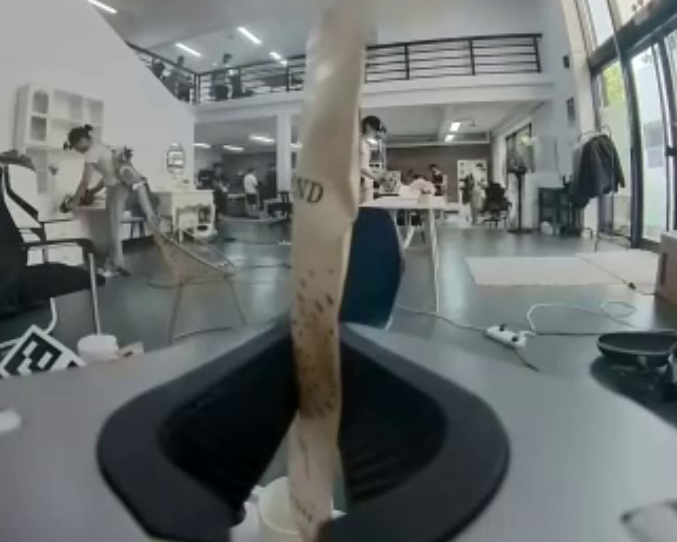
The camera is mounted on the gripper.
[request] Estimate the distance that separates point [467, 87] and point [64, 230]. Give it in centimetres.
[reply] 648
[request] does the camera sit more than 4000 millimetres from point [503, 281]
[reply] no
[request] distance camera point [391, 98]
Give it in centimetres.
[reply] 531
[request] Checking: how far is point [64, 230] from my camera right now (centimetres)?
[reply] 268
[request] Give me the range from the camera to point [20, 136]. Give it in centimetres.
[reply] 212
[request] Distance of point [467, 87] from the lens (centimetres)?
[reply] 493
